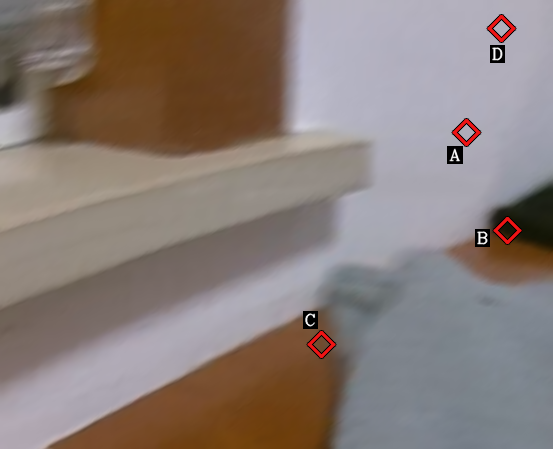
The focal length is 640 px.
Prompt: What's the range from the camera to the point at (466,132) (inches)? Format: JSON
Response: {"result_in": 19.9}

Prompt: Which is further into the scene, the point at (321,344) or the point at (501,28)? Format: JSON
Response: {"result": "point at (501,28)"}

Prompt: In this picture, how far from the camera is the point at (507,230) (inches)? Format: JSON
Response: {"result_in": 22.7}

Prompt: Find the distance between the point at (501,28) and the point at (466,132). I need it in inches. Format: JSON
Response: {"result_in": 4.3}

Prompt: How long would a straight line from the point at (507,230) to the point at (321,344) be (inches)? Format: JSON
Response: {"result_in": 11.6}

